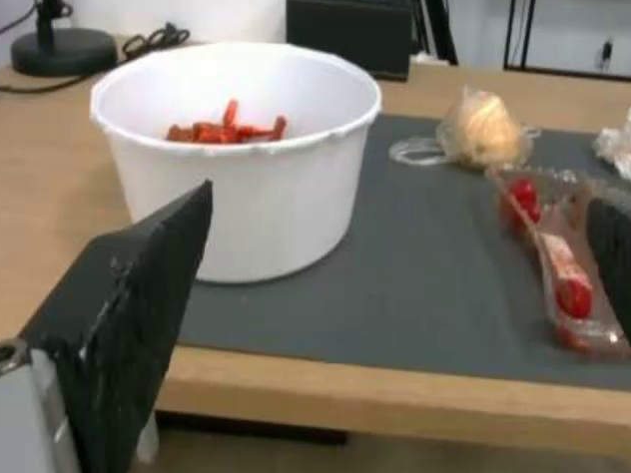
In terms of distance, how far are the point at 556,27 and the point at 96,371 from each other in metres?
3.332

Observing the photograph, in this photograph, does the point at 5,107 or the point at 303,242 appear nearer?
the point at 303,242

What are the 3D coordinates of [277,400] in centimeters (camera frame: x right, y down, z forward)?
(-2.3, 7.8, 31.6)

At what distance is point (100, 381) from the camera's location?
0.083 m

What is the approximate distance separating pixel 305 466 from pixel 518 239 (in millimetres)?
950

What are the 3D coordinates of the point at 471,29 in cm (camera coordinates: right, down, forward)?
(97.7, -97.1, 292.1)

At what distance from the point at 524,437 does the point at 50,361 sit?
0.958 ft

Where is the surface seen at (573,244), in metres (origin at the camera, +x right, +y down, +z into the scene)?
(0.225, 0.005, 0.405)

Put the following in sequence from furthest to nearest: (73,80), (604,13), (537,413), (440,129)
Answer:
(604,13) > (73,80) > (440,129) > (537,413)

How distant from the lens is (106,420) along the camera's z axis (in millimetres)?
85

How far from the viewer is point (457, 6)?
9.455 ft

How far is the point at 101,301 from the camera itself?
0.085 meters

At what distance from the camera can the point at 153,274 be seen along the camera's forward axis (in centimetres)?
9.9

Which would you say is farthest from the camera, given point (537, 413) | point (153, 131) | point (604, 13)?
point (604, 13)

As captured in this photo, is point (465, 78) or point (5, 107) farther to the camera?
point (465, 78)

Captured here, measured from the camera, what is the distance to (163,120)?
463 millimetres

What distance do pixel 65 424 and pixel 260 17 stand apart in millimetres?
860

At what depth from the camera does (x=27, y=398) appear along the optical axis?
71mm

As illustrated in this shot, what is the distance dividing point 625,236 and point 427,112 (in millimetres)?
582

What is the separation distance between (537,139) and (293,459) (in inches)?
35.64

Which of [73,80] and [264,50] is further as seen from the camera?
[73,80]

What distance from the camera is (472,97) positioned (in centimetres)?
52.5

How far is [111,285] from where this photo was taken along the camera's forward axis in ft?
0.291
